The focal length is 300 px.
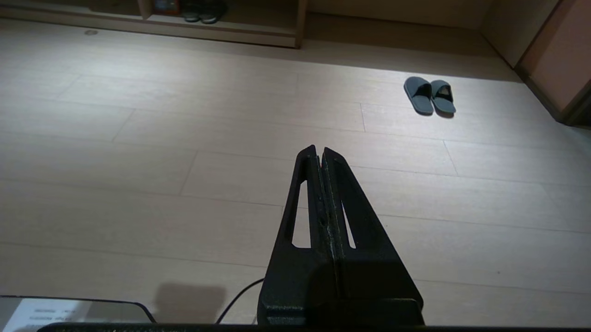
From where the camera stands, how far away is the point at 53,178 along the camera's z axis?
895 millimetres

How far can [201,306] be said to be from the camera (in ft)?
2.232

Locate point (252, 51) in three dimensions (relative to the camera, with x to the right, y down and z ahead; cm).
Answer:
(-23.0, -58.2, 153.7)

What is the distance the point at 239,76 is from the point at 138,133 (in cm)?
51.6

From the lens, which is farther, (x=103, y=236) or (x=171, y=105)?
(x=171, y=105)

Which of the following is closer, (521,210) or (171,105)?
(521,210)

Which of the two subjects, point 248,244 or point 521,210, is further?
point 521,210

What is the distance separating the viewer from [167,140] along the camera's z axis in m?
1.045

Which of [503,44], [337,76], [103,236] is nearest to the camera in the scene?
[103,236]

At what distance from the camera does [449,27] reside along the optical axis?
195.0cm

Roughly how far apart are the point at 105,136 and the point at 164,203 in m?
0.388

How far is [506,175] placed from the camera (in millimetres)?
1061

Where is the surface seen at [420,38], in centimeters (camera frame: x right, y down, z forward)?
(74.7, -77.0, 180.5)

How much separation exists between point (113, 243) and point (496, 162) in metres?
1.284

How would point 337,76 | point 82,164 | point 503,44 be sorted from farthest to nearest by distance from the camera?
point 503,44
point 337,76
point 82,164

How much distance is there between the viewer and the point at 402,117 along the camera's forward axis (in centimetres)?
125.2

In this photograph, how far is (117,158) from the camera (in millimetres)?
968

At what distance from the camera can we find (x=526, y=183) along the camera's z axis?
104.3 cm

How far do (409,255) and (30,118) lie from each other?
53.35 inches

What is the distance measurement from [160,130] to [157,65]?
0.467 metres

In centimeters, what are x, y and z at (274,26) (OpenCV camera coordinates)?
(-12.0, -74.9, 160.9)

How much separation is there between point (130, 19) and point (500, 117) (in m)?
1.850

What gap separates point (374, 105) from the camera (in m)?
1.294
